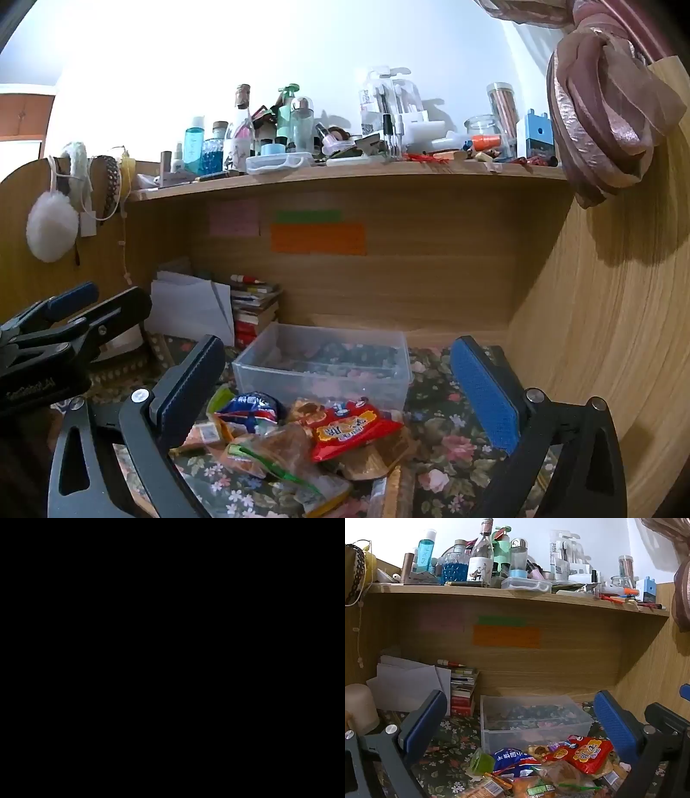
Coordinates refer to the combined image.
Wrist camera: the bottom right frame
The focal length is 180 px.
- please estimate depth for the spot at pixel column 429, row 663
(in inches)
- 21 inches
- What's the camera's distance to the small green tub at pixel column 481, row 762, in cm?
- 27 centimetres
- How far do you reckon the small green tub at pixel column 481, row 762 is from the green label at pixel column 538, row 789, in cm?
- 12 centimetres
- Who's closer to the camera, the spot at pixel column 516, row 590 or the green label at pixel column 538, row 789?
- The green label at pixel column 538, row 789
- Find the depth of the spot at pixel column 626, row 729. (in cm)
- 7 centimetres
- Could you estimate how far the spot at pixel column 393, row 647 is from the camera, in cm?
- 45 centimetres
